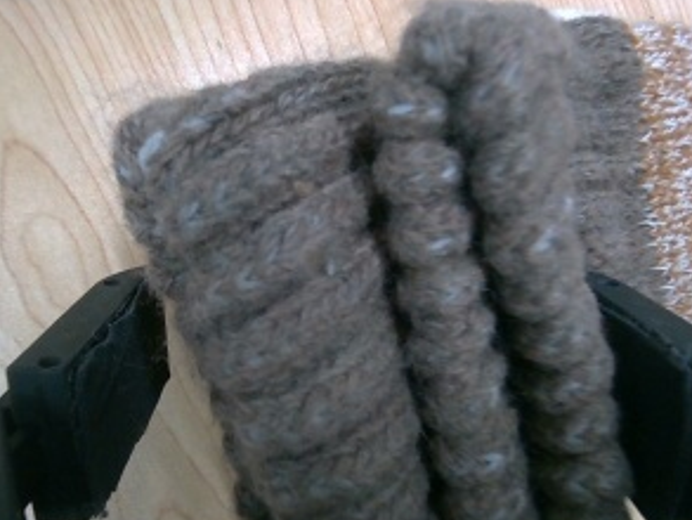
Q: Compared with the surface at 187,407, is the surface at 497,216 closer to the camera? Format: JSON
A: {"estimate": true}
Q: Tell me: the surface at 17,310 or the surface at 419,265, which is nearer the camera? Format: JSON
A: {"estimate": "surface at 419,265"}
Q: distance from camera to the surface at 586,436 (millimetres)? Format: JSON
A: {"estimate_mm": 70}
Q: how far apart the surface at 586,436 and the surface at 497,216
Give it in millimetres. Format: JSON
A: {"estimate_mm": 32}
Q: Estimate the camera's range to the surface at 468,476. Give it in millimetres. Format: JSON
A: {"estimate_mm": 66}
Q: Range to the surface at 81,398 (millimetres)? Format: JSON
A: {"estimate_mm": 63}
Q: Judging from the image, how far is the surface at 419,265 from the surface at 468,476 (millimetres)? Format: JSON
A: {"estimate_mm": 27}
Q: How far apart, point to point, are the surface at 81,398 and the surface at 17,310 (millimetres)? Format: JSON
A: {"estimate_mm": 71}
